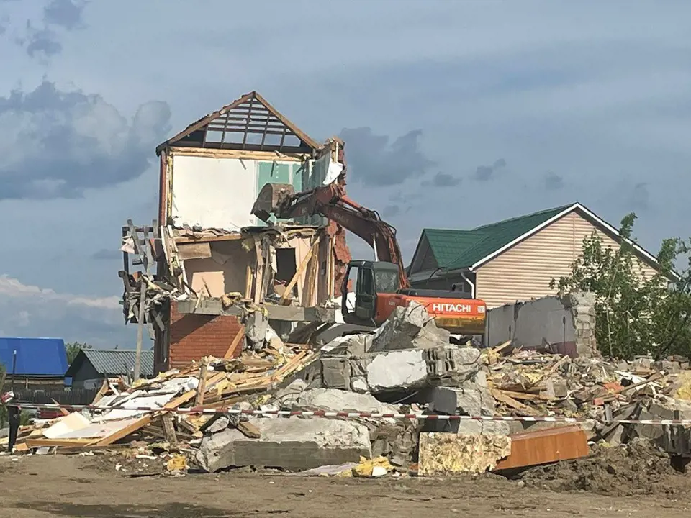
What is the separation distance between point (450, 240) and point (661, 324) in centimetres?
1681

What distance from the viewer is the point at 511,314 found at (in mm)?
27386

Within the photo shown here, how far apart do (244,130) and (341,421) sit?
23047 mm

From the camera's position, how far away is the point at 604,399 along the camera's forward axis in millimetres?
18310

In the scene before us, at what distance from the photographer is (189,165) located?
3632 centimetres

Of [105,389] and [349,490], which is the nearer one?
[349,490]

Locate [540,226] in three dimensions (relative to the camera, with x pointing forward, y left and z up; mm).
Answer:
(41474, -7624, 1278)

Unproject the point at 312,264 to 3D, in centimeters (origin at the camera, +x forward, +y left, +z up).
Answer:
(3580, 111, -18)

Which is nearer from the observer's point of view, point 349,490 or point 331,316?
point 349,490

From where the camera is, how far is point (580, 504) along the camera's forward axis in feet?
37.9

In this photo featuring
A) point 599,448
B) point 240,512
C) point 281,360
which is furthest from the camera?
point 281,360

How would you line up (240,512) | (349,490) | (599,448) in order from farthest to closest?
(599,448)
(349,490)
(240,512)

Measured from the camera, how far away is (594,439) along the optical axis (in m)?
16.1

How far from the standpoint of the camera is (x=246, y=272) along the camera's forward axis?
36200 millimetres

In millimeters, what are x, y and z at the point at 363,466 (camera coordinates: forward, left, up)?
(14459, -240, -2833)

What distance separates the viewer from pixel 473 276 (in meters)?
40.9

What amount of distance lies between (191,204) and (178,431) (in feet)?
63.0

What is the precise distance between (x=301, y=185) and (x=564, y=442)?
25.0 meters

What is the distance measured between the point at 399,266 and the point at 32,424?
31.0 feet

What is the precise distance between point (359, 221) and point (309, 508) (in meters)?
16.9

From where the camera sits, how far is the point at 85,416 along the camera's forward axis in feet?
67.6

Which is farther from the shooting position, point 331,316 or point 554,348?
point 331,316

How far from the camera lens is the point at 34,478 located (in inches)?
563
